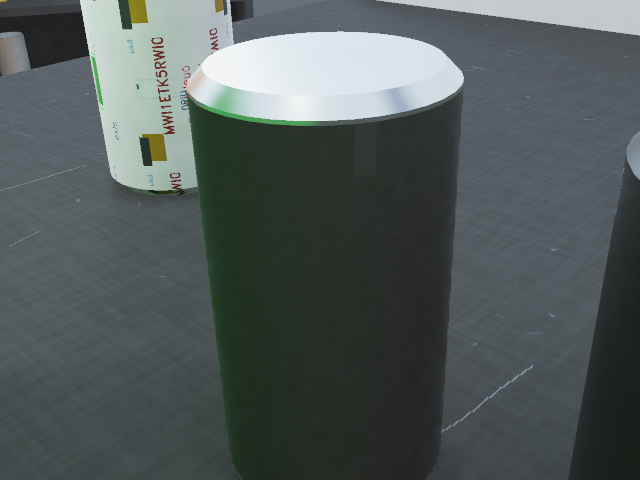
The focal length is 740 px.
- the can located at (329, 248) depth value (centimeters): 16
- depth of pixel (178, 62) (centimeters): 37
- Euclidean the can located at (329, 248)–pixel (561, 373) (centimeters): 14
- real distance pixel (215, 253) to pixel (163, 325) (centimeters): 12
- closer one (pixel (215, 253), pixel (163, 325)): pixel (215, 253)
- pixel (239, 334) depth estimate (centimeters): 18
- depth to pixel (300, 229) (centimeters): 16
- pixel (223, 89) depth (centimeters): 16
